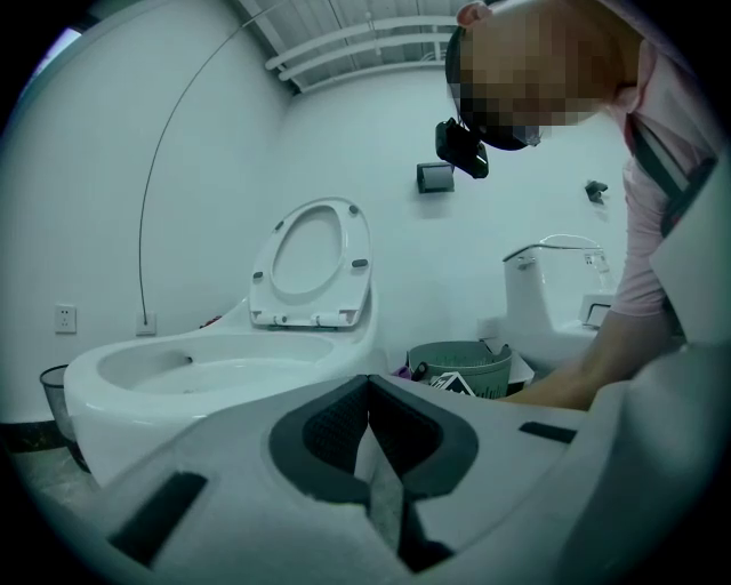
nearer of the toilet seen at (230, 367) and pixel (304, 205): The toilet seen at (230, 367)
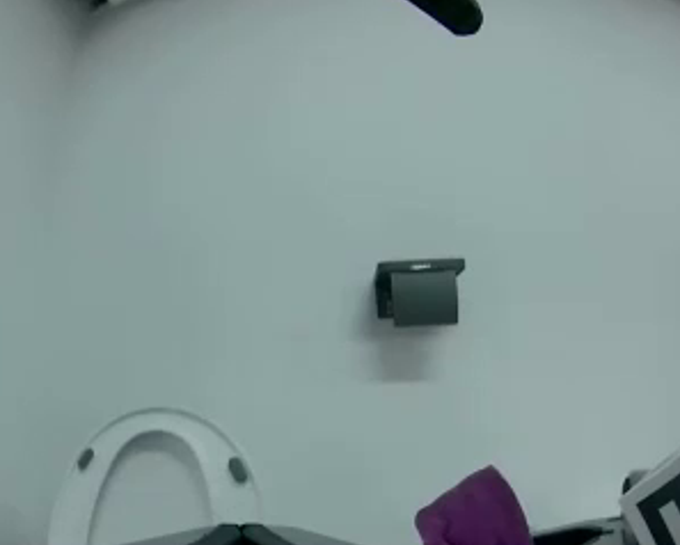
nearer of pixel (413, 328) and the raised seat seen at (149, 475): The raised seat seen at (149, 475)
